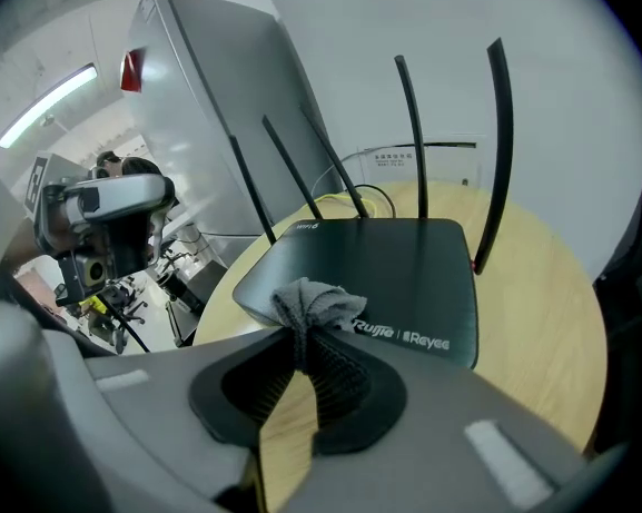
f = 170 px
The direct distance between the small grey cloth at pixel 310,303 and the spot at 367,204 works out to 27.7 centimeters.
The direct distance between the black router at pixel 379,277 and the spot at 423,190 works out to 12.1 centimeters.
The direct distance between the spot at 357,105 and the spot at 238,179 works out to 36.1 centimeters.
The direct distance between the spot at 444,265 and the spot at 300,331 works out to 13.1 centimeters.
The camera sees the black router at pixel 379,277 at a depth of 14.7 centimeters.
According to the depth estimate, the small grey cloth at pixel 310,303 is 10.9 centimeters from the camera.
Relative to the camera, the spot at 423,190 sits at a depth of 17.6 centimeters.
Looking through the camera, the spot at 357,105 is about 33.4 centimeters away.
